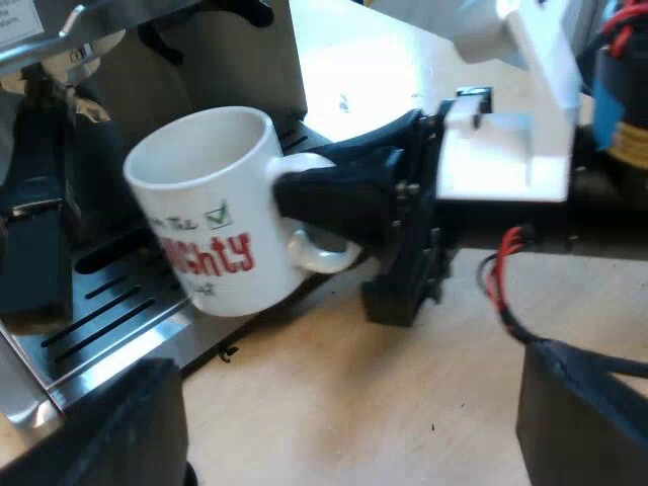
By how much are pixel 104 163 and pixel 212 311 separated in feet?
0.446

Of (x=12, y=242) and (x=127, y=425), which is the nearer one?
(x=127, y=425)

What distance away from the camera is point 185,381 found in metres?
0.404

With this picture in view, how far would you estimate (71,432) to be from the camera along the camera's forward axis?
87 mm

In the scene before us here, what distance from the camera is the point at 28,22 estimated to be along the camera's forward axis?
9.42 inches

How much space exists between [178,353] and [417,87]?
1.402ft

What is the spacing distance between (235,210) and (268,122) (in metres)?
0.051

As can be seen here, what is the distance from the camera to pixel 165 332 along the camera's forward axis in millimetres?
367

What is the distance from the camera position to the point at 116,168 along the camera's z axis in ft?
1.388

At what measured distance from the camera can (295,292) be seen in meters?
0.459

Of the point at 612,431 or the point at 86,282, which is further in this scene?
the point at 86,282

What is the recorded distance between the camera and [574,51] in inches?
52.01

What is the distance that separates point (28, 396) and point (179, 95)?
0.221 metres

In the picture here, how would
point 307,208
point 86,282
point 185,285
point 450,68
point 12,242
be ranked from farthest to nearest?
point 450,68 → point 86,282 → point 185,285 → point 307,208 → point 12,242

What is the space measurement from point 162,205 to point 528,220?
0.172 meters

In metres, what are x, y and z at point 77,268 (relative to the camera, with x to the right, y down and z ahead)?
(-0.167, 0.007, 0.405)

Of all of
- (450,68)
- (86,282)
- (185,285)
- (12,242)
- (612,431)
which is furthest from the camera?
(450,68)

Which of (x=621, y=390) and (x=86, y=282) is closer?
(x=621, y=390)

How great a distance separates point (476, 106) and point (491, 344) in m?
0.212

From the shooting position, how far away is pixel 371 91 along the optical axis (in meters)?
0.667

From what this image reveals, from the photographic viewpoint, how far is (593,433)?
0.091 m

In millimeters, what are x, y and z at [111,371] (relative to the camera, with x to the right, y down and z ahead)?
(-124, 63, 348)

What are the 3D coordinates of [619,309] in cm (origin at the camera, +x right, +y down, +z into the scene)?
(20.7, 3.7, 44.6)
